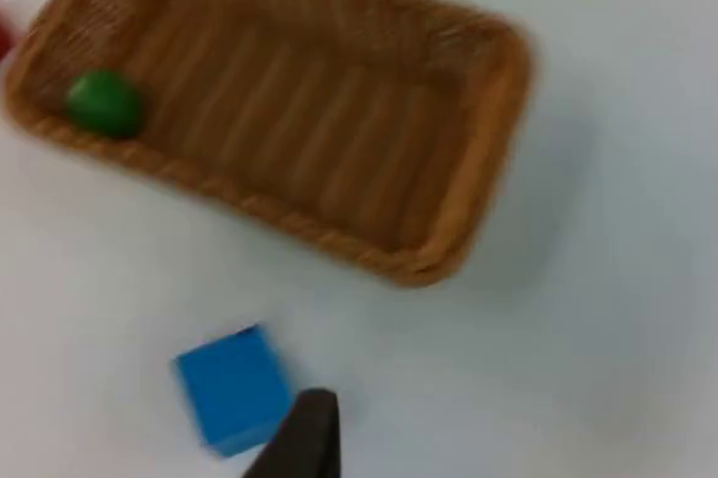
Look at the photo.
With a gradient filter shading the lower part of the frame, which of the cube near (240, 398) or the green ball receives heavier shading? the cube
After a quarter turn clockwise of the image, which of the cube near (240, 398) or the green ball lies closer to the left edge? the cube
To touch the green ball and then the cube near (240, 398), should the gripper travel to the right or left? right
Switching this landscape shot to portrait by rotating it 90 degrees to the right, is the cube near (240, 398) below or above the green ball? below
